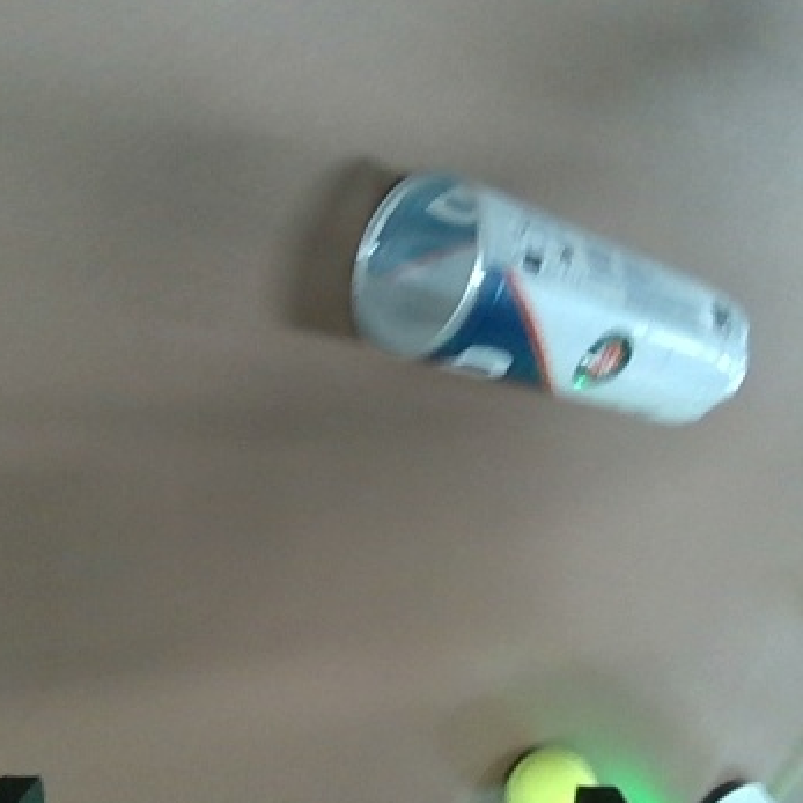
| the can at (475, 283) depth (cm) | 34.9 |
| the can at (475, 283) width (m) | 0.069 |
